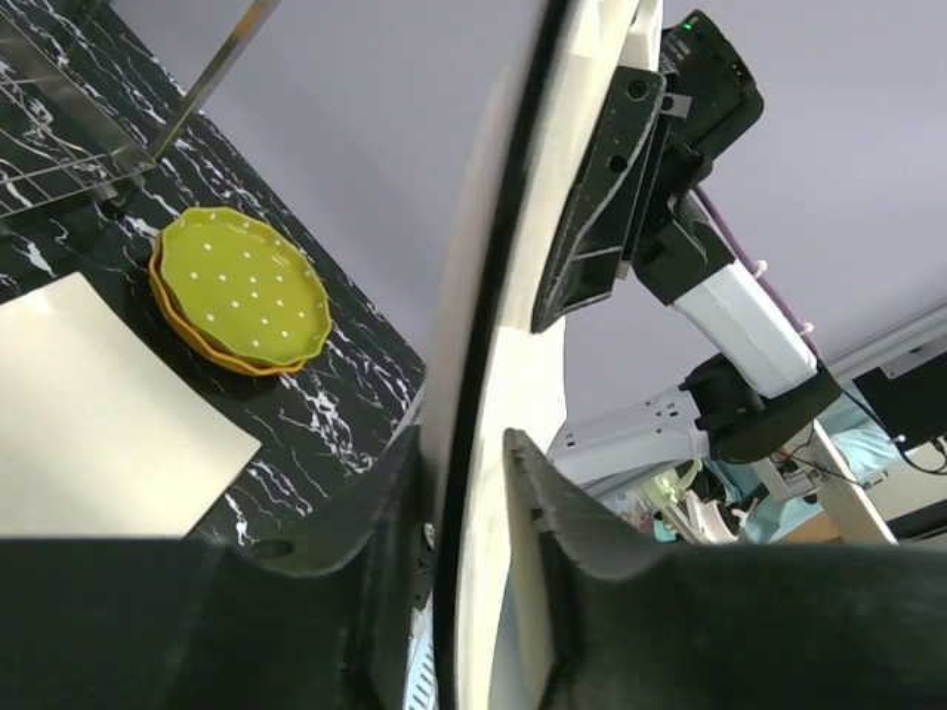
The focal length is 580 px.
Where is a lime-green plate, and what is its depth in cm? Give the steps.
Position in the image: (241, 284)
Edge pixels: (165, 231), (325, 341)
Size in pixels = sqrt((325 - 165)**2 + (341 - 231)**2) = 194 px
Real size ~ 19.3 cm
Distance from the camera = focal length * real size / size in pixels = 580 * 19.3 / 194 = 57.7 cm
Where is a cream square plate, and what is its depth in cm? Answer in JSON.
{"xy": [113, 450], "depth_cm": 44.0}
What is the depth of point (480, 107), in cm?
75.2
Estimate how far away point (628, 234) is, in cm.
28.1
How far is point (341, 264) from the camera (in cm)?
86.9
